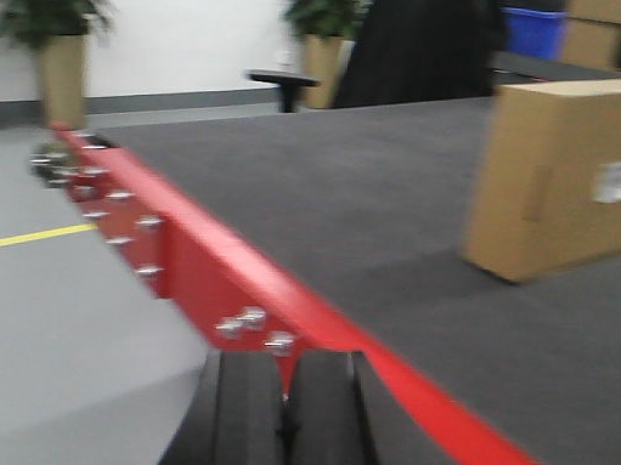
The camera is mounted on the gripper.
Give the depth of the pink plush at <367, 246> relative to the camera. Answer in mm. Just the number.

Not visible

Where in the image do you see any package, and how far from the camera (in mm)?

<568, 173>, 490 millimeters

